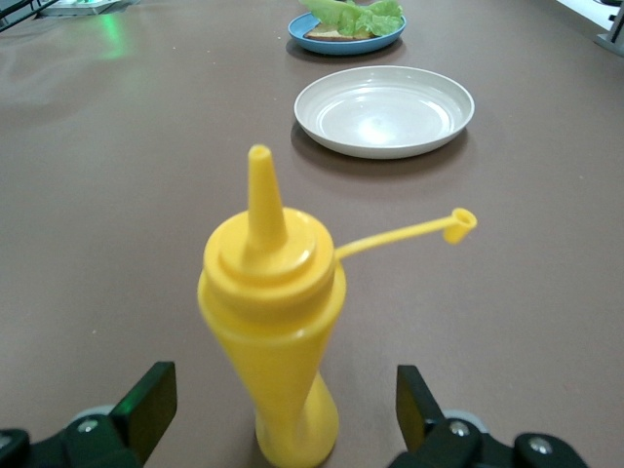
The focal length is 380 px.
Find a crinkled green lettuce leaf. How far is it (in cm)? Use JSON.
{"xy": [380, 19], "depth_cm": 60.4}
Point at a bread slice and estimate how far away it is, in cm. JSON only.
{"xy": [322, 33], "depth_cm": 61.1}
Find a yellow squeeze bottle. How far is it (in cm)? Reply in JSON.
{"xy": [271, 290], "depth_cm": 9.7}
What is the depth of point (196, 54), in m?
0.652
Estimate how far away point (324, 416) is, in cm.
19.3
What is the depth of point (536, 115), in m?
0.435
